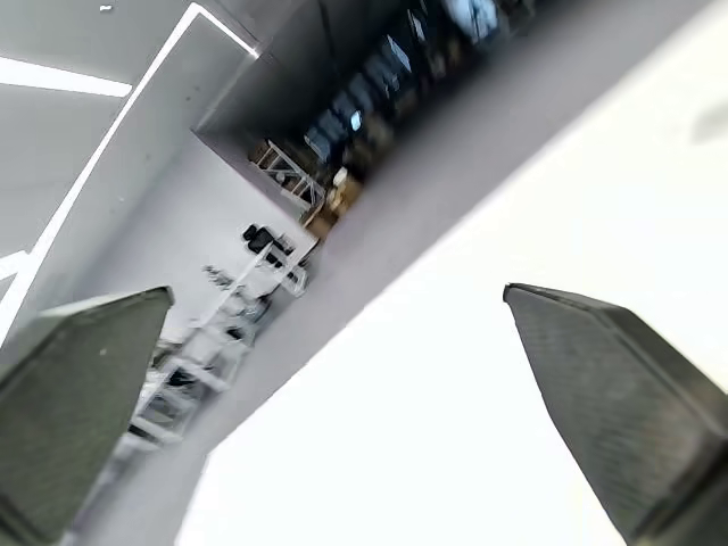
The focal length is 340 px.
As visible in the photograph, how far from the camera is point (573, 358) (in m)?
0.069

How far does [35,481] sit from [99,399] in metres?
0.016

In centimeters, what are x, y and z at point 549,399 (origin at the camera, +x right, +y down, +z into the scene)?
(4.3, 2.6, 7.9)

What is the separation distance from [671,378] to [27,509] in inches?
3.74

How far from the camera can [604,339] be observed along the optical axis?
60mm

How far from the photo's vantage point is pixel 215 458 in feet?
2.323

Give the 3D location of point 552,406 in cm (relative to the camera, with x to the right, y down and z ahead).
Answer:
(4.4, 2.7, 7.9)

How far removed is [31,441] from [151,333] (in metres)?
0.036

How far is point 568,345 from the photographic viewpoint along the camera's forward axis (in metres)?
0.071

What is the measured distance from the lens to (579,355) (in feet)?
0.219

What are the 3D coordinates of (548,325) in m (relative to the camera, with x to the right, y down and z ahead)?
(0.042, 0.009, 0.077)

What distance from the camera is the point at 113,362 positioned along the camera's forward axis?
69mm

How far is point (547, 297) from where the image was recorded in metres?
0.079

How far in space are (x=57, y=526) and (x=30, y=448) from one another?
0.016m

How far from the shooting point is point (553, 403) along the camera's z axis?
0.256ft

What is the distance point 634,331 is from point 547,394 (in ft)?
0.094

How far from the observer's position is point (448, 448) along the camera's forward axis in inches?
11.04
